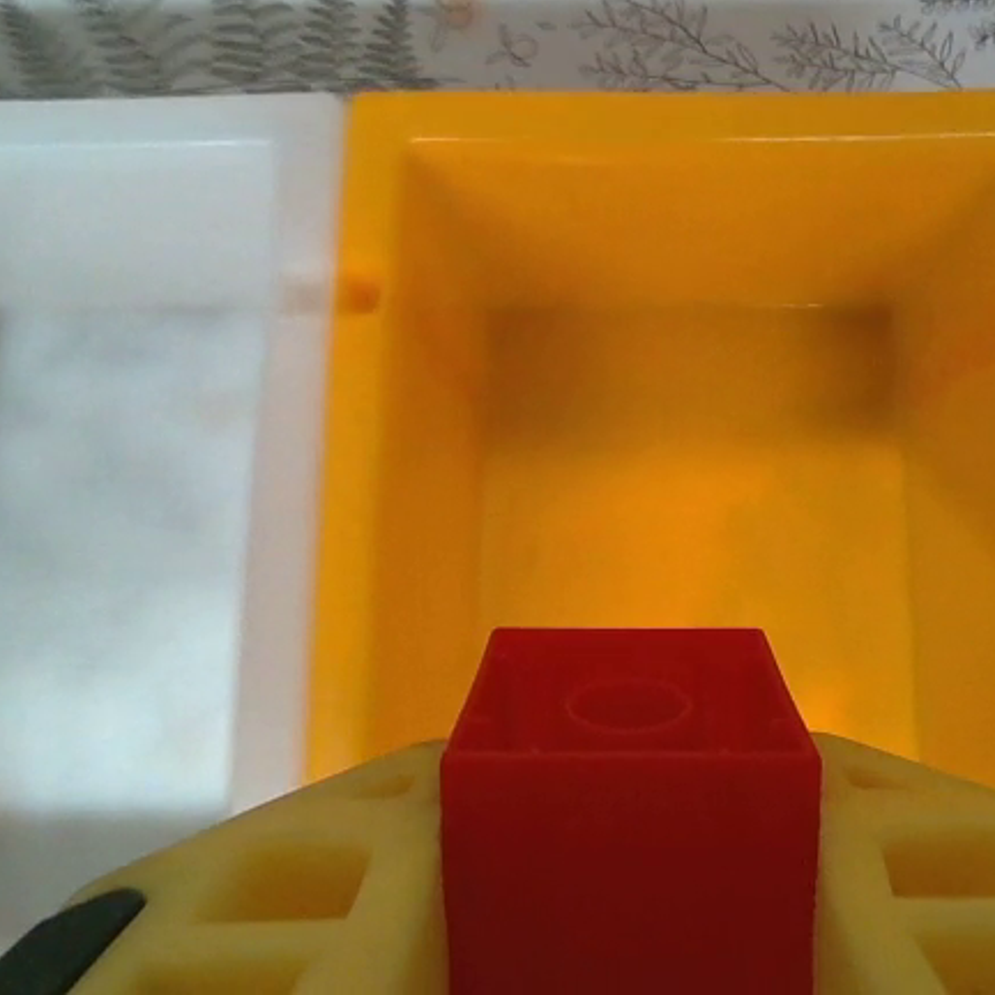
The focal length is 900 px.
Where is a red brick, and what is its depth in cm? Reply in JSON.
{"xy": [629, 777], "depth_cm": 6.3}
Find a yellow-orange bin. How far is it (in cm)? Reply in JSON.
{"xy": [388, 466], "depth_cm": 13.6}
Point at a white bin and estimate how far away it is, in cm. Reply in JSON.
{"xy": [100, 489], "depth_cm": 21.2}
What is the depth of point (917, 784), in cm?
7.8
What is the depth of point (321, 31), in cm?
23.6
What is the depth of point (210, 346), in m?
0.217
